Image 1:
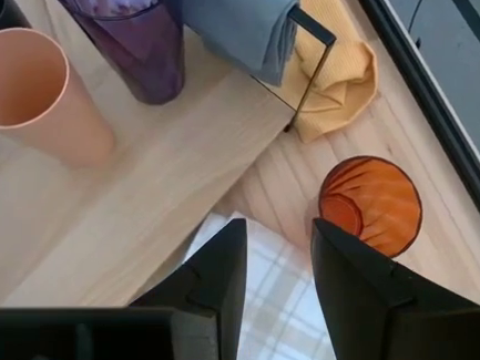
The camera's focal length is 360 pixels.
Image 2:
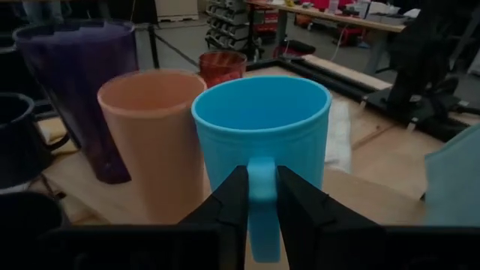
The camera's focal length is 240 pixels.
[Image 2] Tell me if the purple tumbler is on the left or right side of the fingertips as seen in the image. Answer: left
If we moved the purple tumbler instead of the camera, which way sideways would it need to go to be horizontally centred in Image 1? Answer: right
